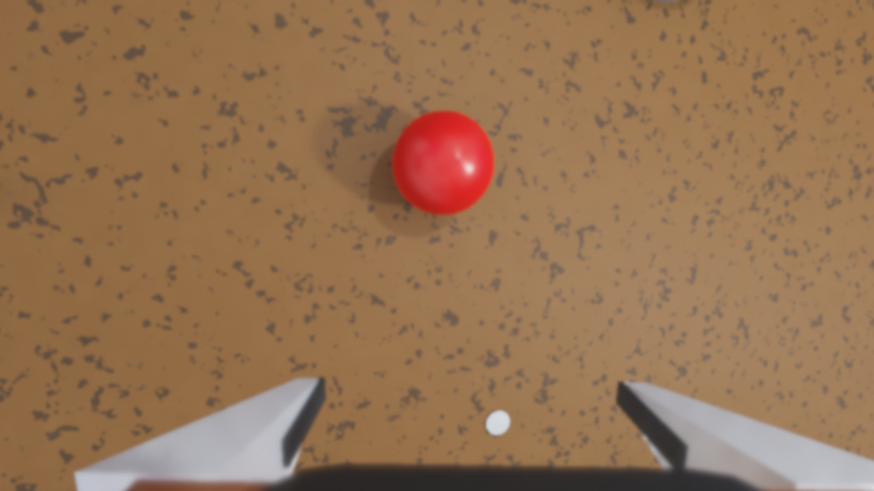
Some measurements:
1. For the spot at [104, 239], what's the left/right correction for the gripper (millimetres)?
217 to the left
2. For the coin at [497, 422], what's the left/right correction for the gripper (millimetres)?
43 to the right
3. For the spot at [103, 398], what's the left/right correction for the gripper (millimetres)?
225 to the left
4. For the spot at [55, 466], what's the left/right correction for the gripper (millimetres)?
254 to the left
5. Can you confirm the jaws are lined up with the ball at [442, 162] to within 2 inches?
no
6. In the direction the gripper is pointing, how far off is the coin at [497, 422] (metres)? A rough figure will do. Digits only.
0.20
